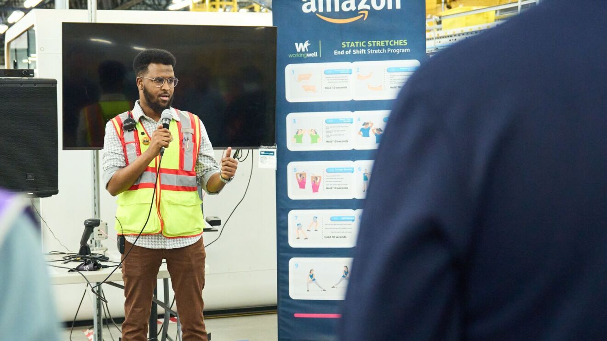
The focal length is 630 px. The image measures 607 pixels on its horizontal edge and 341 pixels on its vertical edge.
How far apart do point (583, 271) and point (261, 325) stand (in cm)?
469

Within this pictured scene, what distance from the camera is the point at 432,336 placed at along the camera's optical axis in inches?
23.9

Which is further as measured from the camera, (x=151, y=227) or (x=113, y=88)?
(x=113, y=88)

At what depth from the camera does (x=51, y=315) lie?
0.56 metres

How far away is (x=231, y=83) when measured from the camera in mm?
3957

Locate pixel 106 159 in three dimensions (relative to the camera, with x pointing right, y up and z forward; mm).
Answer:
(-1030, 60, 3309)

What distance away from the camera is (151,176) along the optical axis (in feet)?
10.7

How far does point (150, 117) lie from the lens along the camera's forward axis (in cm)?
345

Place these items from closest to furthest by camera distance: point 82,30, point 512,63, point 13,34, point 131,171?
point 512,63 < point 131,171 < point 82,30 < point 13,34

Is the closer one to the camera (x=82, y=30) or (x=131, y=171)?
(x=131, y=171)

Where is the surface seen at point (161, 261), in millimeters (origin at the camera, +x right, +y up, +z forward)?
(-750, -481, 3338)

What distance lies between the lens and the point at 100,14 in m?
4.78

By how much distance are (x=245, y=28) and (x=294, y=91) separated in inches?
20.0

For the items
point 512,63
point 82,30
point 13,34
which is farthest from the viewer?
point 13,34

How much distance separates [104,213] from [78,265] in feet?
4.57

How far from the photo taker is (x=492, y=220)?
595 millimetres

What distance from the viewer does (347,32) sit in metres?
3.77

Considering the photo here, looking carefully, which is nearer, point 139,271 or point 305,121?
point 139,271

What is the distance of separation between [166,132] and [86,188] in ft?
6.05

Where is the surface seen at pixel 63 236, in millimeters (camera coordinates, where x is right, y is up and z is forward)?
(-1789, -494, 4711)

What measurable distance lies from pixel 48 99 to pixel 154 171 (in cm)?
69

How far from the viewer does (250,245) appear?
516 cm

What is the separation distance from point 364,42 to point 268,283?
2.37 meters
